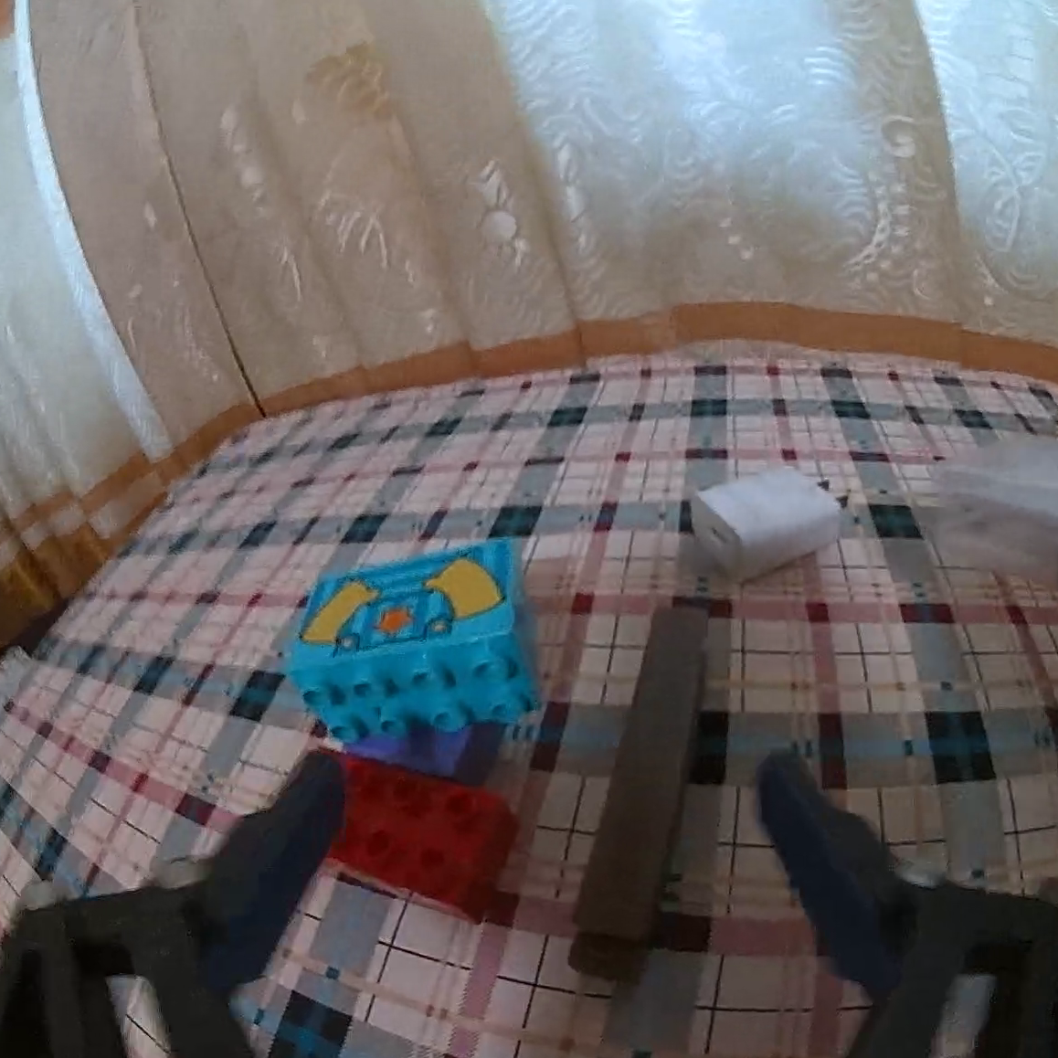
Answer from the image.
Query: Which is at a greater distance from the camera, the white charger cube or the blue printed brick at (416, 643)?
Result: The farther one is the white charger cube.
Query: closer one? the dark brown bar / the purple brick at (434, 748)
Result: The closer one is the dark brown bar.
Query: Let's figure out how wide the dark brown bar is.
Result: Approximately 1.8 centimetres.
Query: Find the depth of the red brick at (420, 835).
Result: Around 12.7 centimetres.
